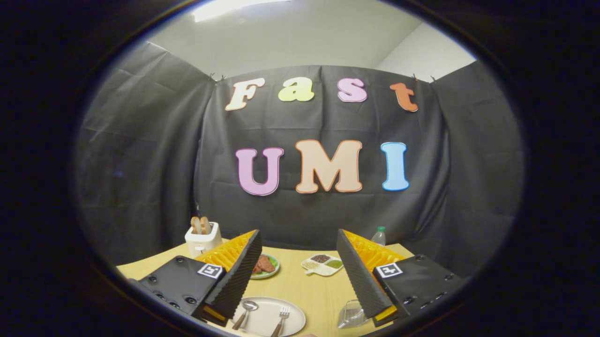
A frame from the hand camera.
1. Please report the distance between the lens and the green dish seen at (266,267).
0.500 meters
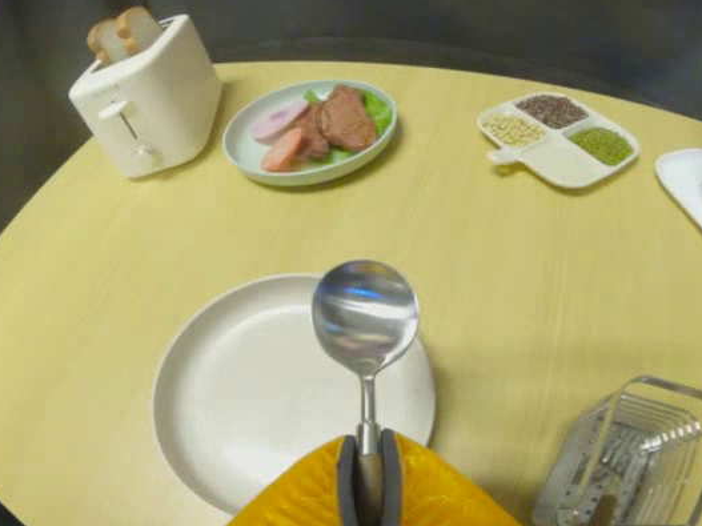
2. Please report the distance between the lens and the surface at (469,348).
0.322 meters
